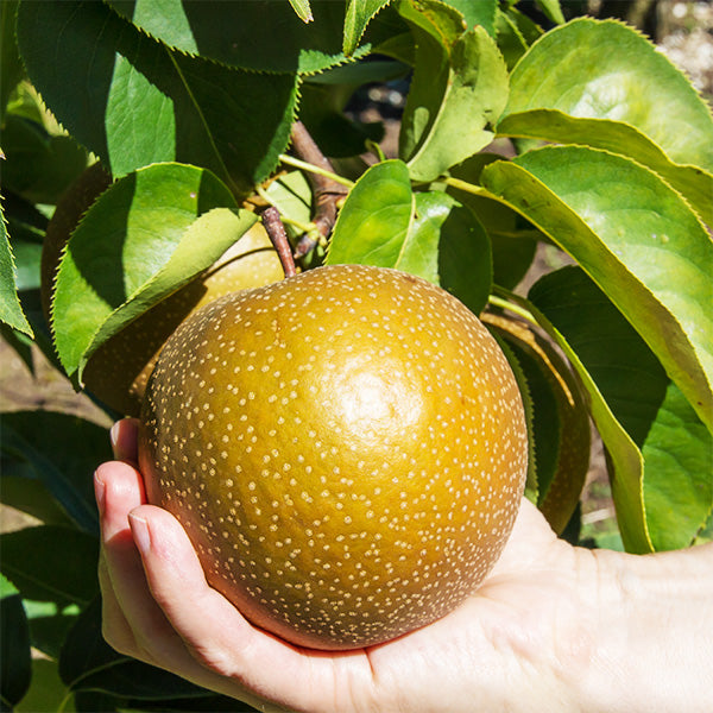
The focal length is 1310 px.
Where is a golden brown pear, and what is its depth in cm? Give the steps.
Pixel: (339, 450)
Edge pixels: (178, 329), (492, 565)
Span in the image = sqrt((492 - 178)**2 + (565 - 329)**2) = 393 px
True span ~ 9.1 cm
Distance from the camera = focal length * true span / span in the image = 1310 * 9.1 / 393 = 30.3 cm
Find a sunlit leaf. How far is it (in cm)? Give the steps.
Pixel: (138, 252)
Edge pixels: (55, 333), (214, 176)
Span in the image = sqrt((214 - 55)**2 + (333 - 176)**2) = 223 px
True span ~ 5.6 cm
Distance from the camera = focal length * true span / span in the image = 1310 * 5.6 / 223 = 32.9 cm
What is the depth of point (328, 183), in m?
0.36
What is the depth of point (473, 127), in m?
0.35
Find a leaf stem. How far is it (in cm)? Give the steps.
Pixel: (314, 169)
Edge pixels: (279, 156), (353, 184)
Span in the image = sqrt((353 - 279)**2 + (184 - 156)**2) = 79 px
True span ~ 2.1 cm
Distance from the camera = focal length * true span / span in the image = 1310 * 2.1 / 79 = 34.8 cm
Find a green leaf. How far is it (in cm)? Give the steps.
Pixel: (636, 408)
Edge pixels: (565, 267), (698, 529)
Span in the image = sqrt((698 - 565)**2 + (529 - 267)**2) = 294 px
True span ~ 8.2 cm
Distance from the camera = focal length * true span / span in the image = 1310 * 8.2 / 294 = 36.5 cm
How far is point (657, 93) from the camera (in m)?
0.36
